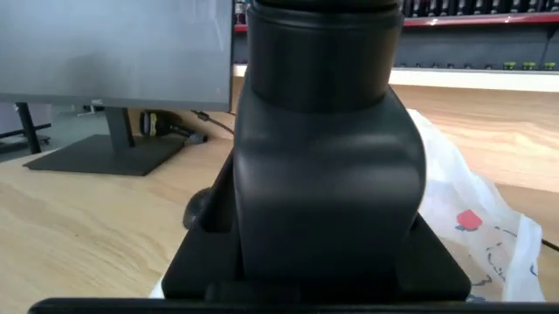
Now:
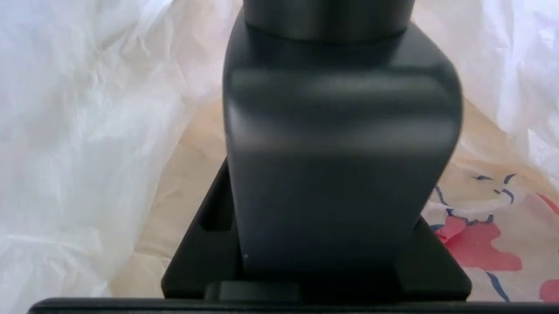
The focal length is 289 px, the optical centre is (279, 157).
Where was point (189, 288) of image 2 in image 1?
on the gripper
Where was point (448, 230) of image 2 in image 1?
hidden
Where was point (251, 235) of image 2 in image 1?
on the gripper
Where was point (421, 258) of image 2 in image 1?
on the gripper
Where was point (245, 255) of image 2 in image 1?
on the gripper
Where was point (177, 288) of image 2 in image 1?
on the gripper
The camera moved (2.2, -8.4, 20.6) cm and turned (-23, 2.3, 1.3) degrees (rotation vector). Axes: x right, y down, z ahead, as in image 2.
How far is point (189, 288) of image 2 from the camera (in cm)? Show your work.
In image 1: it moves with the camera, so can't triangulate
Estimated depth ≈ 6.5 cm
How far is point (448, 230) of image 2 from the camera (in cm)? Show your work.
In image 1: hidden, so can't triangulate
Estimated depth ≈ 14.0 cm
